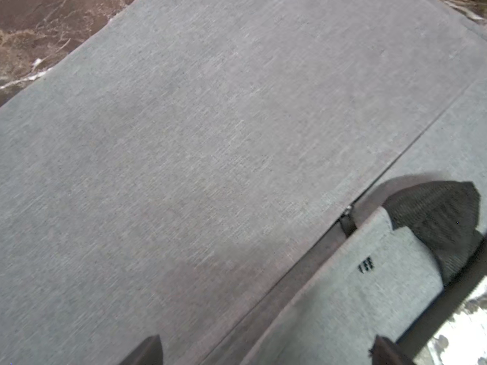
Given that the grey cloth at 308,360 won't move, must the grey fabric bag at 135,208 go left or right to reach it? right
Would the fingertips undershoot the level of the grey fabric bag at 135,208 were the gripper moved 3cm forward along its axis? yes
